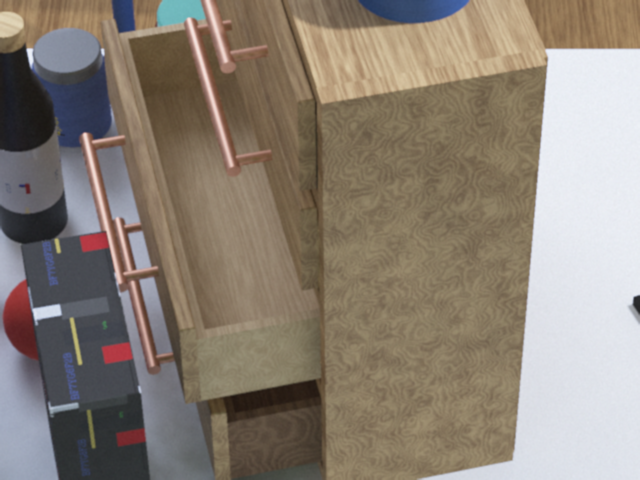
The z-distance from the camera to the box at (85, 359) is 1.7 m.
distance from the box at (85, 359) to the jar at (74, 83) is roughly 0.5 m
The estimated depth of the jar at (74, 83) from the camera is 2.0 m.
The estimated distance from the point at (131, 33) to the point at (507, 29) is 0.5 m.
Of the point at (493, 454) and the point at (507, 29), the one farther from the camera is the point at (493, 454).
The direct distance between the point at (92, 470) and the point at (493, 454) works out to 0.3 m.
